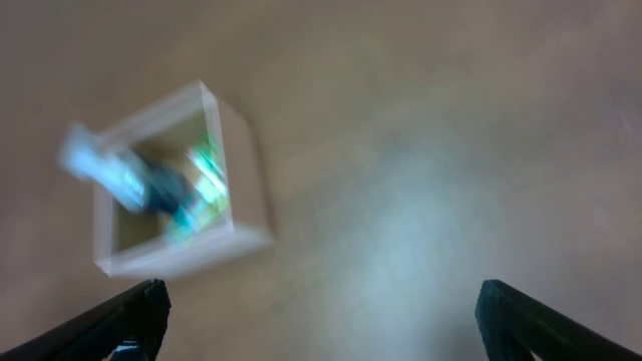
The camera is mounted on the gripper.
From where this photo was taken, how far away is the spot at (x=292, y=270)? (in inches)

16.5

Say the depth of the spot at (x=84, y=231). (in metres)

0.590

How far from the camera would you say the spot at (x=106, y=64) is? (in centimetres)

66.4

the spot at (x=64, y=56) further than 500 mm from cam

yep

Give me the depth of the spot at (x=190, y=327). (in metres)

0.447

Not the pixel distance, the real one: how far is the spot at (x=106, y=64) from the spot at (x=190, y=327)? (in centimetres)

55.5

